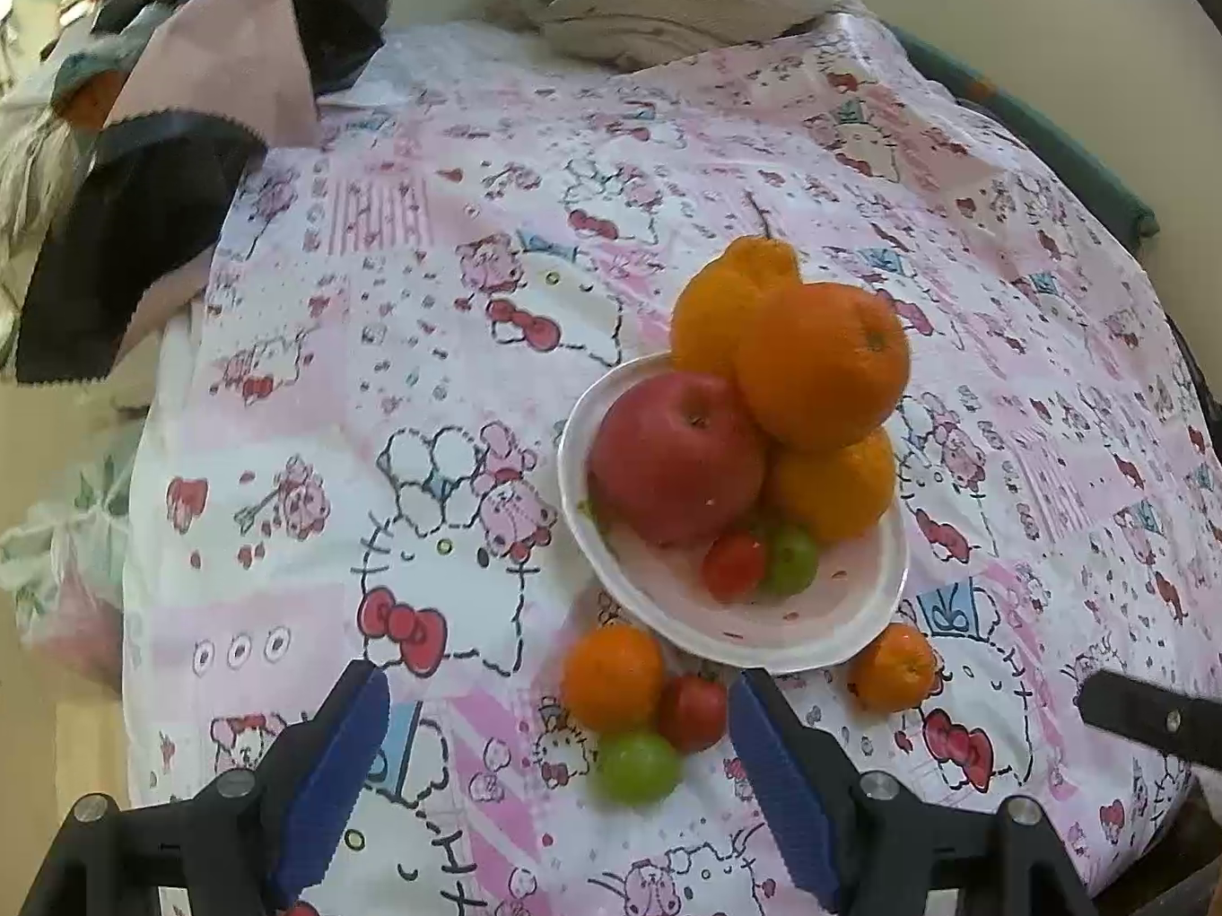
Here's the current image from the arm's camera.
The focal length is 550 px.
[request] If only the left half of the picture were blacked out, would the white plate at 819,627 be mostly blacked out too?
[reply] No
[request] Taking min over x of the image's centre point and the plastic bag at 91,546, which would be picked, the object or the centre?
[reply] The object
